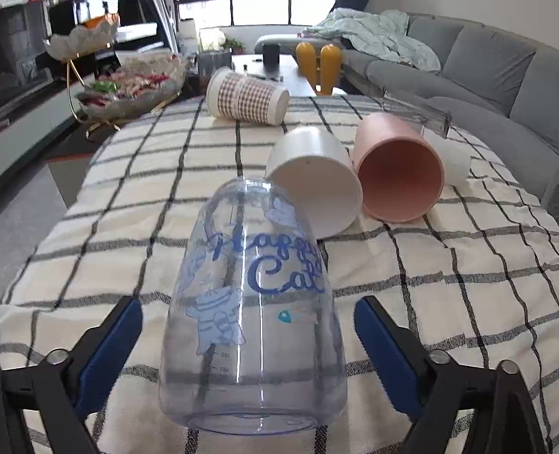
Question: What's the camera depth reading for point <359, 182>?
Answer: Approx. 0.171 m

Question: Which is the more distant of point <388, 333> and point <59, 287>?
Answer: Point <59, 287>

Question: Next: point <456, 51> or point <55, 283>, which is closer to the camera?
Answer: Point <55, 283>

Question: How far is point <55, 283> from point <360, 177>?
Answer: Approx. 0.244 m

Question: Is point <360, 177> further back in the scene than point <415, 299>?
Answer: Yes

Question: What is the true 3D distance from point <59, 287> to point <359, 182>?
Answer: Approx. 0.217 m

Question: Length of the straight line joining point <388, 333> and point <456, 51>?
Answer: Approx. 2.083 m

